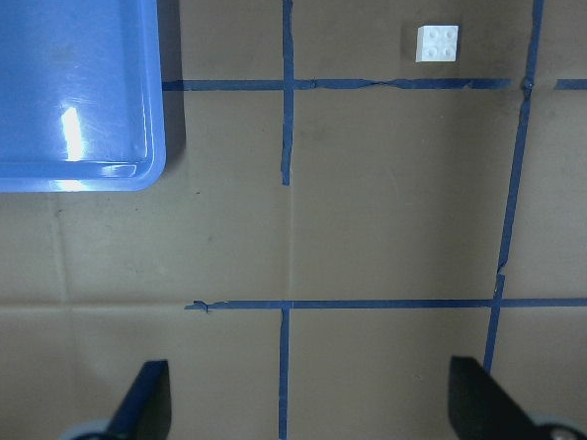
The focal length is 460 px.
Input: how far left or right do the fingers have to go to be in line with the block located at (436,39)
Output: Approximately 138 mm to the right.
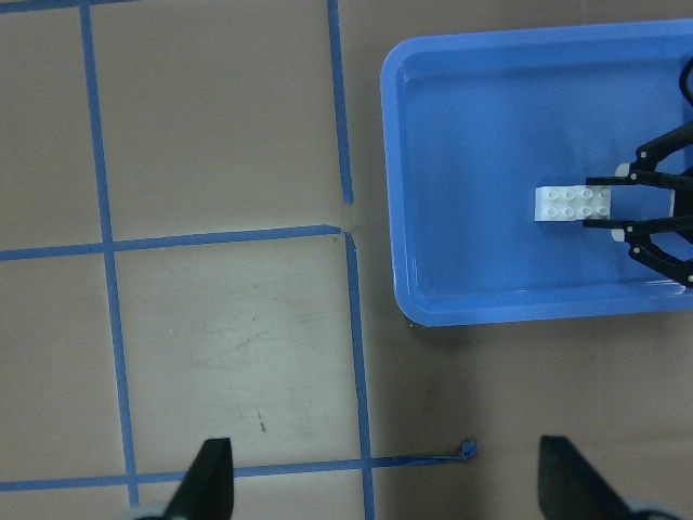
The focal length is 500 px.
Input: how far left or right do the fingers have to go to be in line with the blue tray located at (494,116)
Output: Approximately 129 mm to the right.
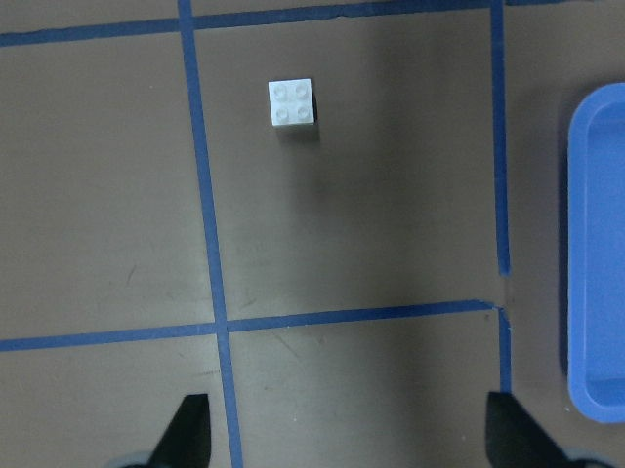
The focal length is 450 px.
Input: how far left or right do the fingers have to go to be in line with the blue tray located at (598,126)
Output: Approximately 206 mm to the right.
